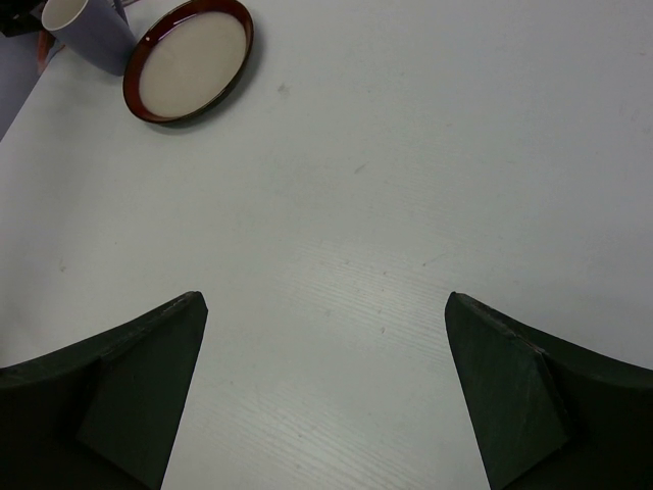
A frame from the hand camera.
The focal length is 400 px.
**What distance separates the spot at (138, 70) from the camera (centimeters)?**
The camera is 56 cm from the spot at (138, 70).

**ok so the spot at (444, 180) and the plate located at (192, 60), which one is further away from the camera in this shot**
The more distant is the plate located at (192, 60).

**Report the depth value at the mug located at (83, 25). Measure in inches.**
About 20 in from the camera.

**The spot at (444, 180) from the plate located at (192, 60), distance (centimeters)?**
The distance is about 39 cm.

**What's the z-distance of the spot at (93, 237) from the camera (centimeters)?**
It's roughly 50 cm from the lens.

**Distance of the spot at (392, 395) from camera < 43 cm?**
yes

